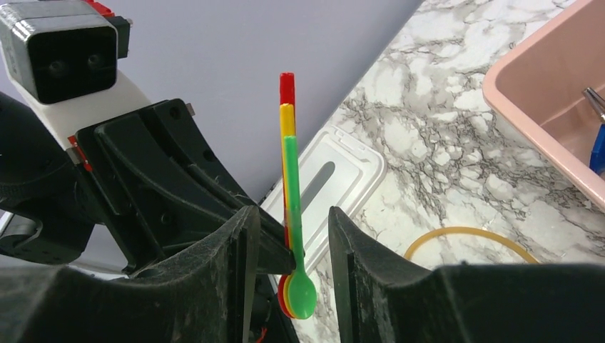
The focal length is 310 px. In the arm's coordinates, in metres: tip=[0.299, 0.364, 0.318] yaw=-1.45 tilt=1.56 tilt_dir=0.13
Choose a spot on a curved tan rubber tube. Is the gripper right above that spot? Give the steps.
Curved tan rubber tube: at (450, 230)
Going straight down, the gripper lands at: (494, 323)
Error right in the picture ≈ -0.012 m
Error up in the picture ≈ 0.112 m
Picture right, in the arm's axes = (cos(yaw), sin(yaw)) = (cos(-1.45), sin(-1.45)) = (0.121, -0.993)
Picture up, in the arm's axes = (-sin(yaw), cos(yaw)) = (0.993, 0.121)
Move = error right · picture right + error up · picture up = -0.012 · (0.121, -0.993) + 0.112 · (0.993, 0.121) = (0.110, 0.025) m
Goal = tip + move = (0.299, 0.364) + (0.110, 0.025) = (0.409, 0.389) m
Length of the move = √(0.110² + 0.025²) = 0.113 m
Lined up (within 0.02 m)? 0.113 ≥ 0.02, so no
